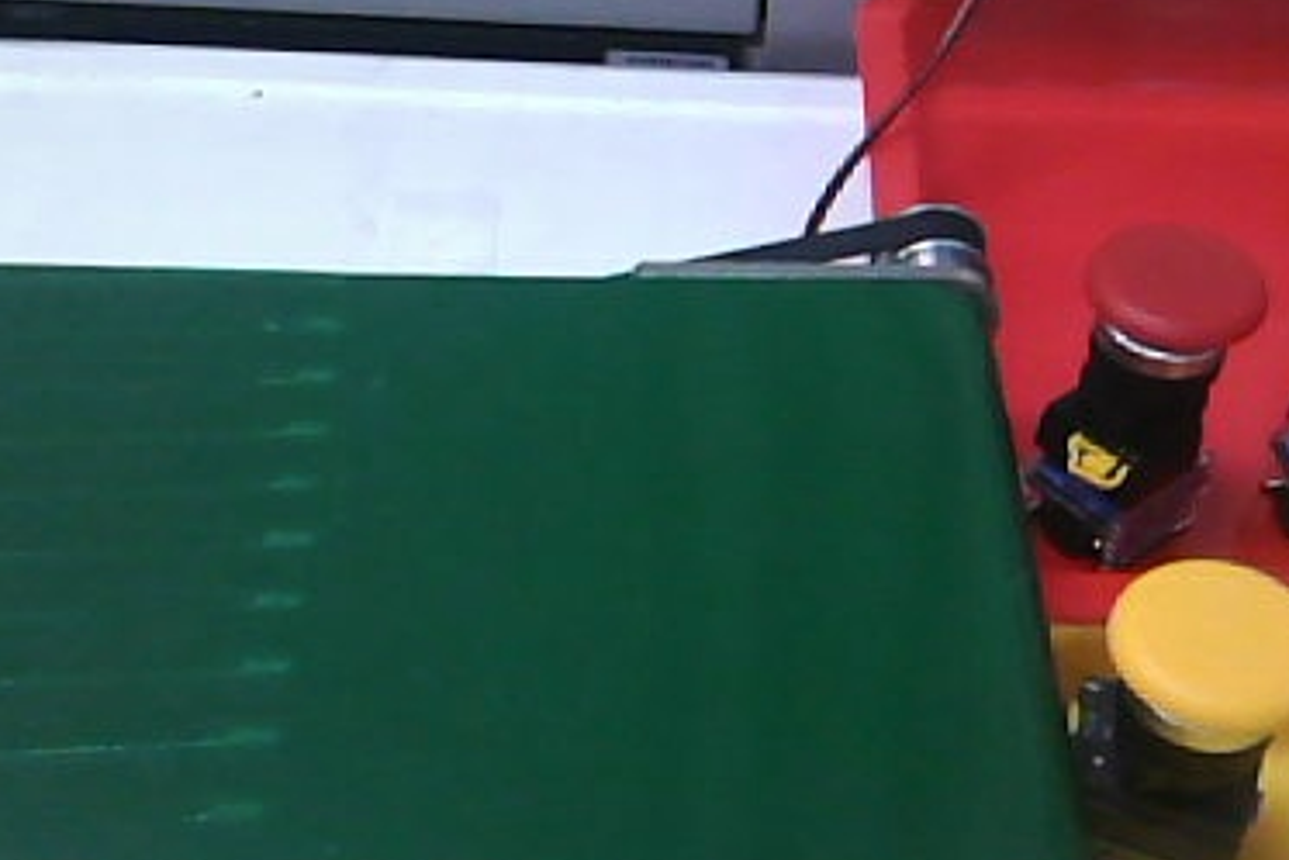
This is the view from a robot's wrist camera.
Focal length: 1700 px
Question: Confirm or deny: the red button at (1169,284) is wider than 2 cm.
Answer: Yes.

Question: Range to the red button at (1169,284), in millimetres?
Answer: Around 356 mm.

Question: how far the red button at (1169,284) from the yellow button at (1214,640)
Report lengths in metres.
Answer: It's about 0.094 m.

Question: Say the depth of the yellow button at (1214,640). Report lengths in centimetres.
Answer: The yellow button at (1214,640) sits about 29.7 cm away.

